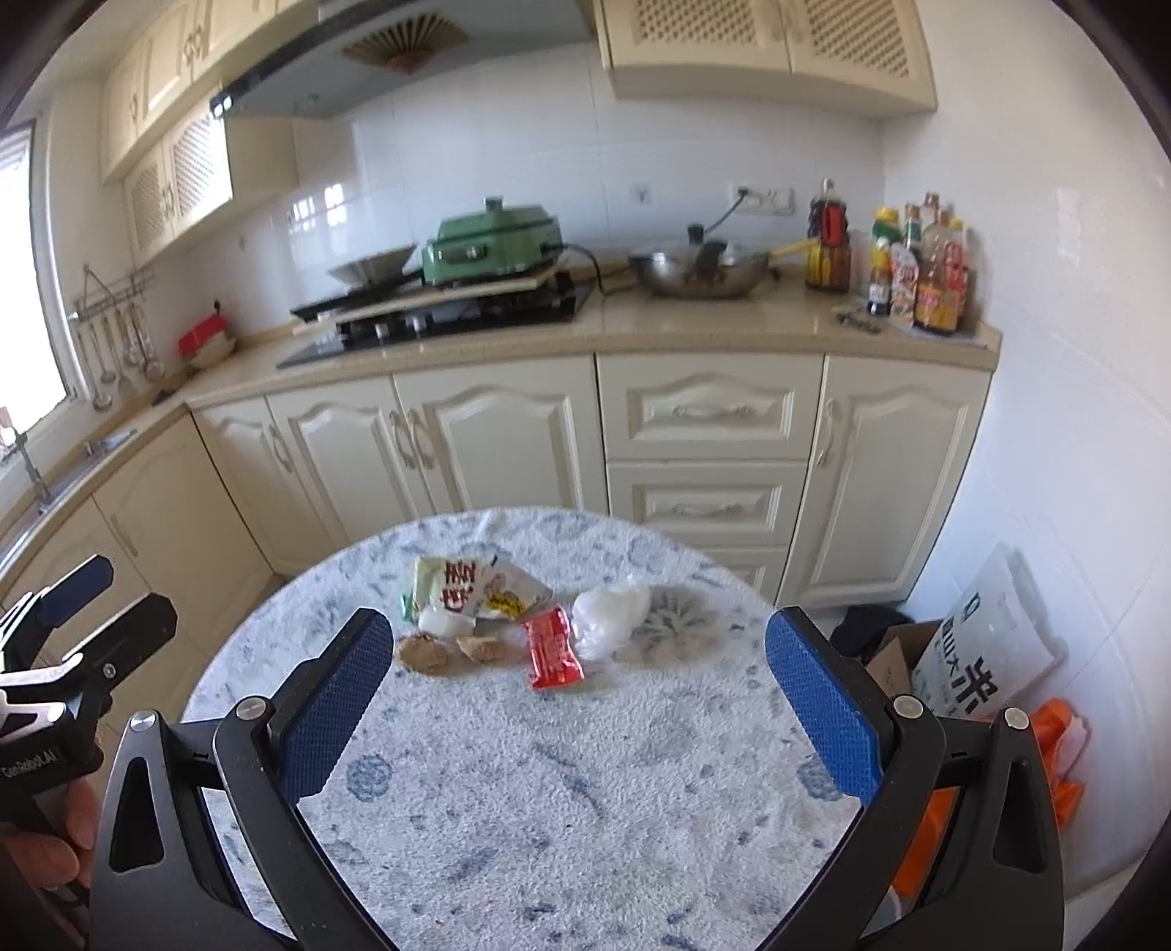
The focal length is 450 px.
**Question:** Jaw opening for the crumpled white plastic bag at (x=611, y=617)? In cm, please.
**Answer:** I'd estimate 5.6 cm.

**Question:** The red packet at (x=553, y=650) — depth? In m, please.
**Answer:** Looks like 0.318 m.

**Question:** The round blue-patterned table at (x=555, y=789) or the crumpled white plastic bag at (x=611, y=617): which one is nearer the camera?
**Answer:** Should be the round blue-patterned table.

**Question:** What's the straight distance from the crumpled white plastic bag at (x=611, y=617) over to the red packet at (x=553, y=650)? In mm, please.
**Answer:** About 54 mm, straight-line.

